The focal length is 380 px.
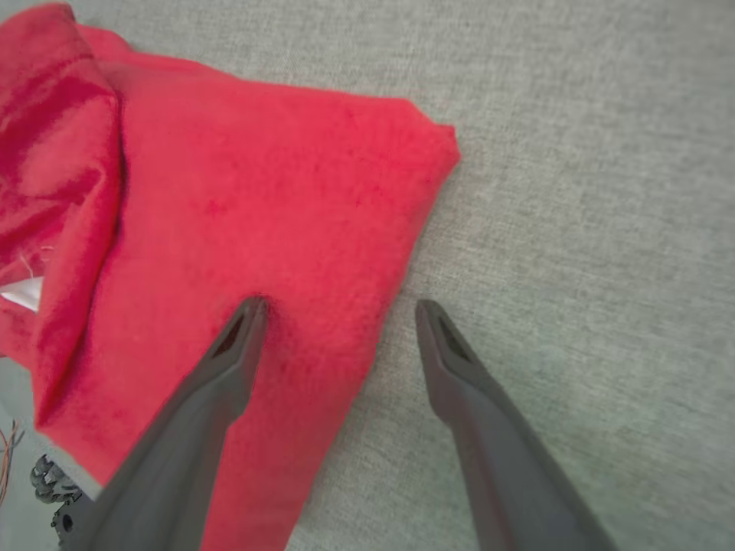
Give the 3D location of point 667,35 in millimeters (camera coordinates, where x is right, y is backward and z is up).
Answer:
(76, -99, 61)

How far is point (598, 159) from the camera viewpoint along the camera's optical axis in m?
0.102

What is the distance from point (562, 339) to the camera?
0.104m

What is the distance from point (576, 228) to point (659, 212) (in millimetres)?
18

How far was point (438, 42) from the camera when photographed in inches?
4.59

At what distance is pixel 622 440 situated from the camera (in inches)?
3.90

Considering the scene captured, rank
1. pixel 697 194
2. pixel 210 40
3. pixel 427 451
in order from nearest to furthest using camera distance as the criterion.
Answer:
1. pixel 697 194
2. pixel 427 451
3. pixel 210 40

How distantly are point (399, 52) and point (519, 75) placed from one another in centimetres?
3.7

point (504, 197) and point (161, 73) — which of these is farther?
point (161, 73)

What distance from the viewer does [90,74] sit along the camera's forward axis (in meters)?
0.116

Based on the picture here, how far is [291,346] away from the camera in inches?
4.52

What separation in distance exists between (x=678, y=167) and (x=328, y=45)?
108mm

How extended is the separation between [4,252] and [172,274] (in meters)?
0.090

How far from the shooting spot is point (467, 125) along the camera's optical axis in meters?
0.113

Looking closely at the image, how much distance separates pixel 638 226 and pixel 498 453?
0.069m

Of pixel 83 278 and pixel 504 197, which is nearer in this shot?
pixel 504 197

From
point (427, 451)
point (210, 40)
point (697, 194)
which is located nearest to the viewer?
point (697, 194)

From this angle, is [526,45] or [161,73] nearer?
[526,45]

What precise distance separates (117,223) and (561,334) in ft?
0.503

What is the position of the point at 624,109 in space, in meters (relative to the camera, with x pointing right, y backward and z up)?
(0.065, -0.101, 0.043)

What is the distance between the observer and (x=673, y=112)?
98 mm

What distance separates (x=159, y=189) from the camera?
0.409ft

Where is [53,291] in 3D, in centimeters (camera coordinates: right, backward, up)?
(-11.7, -12.6, -0.6)
